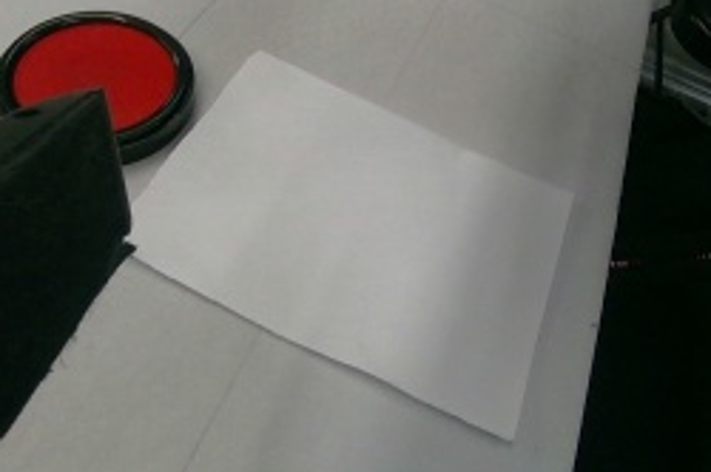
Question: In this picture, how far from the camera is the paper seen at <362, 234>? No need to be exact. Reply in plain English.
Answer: 225 millimeters.

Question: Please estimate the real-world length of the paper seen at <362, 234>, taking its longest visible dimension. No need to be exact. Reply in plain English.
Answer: Around 147 millimeters long.

